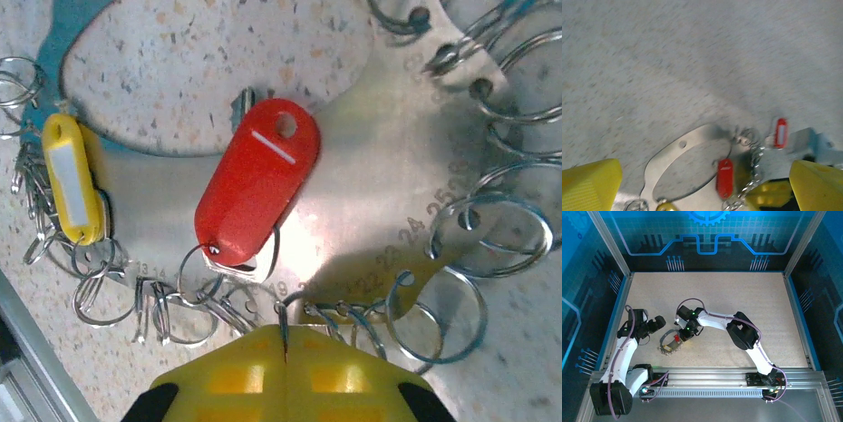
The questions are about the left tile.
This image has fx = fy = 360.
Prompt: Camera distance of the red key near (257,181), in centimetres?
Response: about 9.3 cm

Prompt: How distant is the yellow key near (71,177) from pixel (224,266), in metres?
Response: about 0.068 m

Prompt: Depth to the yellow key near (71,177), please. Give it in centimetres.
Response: about 12.9 cm

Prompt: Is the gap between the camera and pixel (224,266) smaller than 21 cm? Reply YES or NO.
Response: YES

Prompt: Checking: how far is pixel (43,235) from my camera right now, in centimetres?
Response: about 16.1 cm

